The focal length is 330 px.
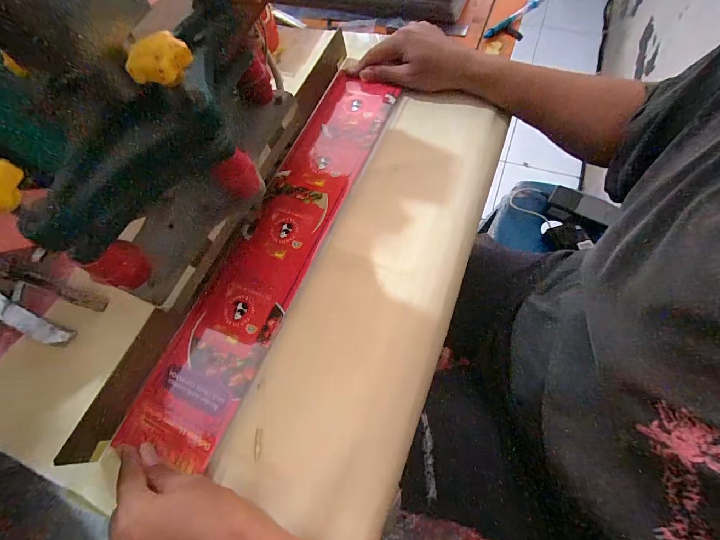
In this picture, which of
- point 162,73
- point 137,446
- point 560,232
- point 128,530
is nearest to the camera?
point 162,73

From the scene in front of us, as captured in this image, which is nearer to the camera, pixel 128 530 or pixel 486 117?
pixel 128 530

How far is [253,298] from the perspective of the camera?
0.362 metres

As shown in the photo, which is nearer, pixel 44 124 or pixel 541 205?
pixel 44 124

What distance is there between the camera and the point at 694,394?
1.047 feet

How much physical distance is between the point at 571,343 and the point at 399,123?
357 mm

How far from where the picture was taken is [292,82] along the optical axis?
20.34 inches

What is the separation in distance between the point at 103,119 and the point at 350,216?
248 millimetres

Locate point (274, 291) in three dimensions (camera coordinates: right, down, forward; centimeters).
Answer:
(-9.5, 2.4, 36.4)

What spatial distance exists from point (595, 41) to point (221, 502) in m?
2.830

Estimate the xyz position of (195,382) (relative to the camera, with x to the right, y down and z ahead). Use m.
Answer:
(-0.167, 0.115, 0.332)

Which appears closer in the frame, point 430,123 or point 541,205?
point 430,123

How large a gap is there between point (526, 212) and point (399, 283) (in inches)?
21.30

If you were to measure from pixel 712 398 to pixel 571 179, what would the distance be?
1.264 meters

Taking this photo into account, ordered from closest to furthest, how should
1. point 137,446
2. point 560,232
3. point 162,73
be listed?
1. point 162,73
2. point 137,446
3. point 560,232

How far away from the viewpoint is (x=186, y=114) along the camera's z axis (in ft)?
1.016

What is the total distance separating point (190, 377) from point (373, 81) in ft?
1.473

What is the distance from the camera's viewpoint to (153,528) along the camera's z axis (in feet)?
0.804

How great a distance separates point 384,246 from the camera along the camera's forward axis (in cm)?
37.7

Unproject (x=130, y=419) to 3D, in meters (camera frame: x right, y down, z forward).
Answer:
(-0.229, 0.149, 0.324)

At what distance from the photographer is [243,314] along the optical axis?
0.357m

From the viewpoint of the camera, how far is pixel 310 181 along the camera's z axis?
417 mm

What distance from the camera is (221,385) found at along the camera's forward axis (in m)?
0.328
